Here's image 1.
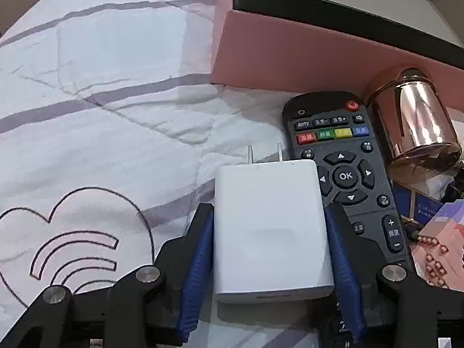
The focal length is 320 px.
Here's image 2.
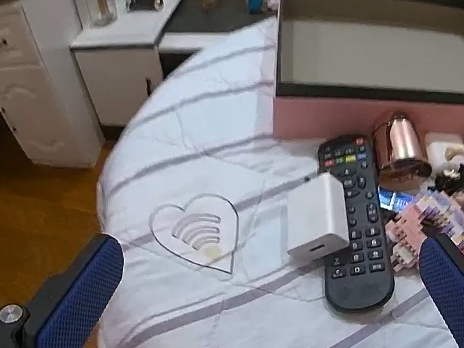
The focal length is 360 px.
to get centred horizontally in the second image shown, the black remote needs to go left.
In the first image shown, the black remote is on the right.
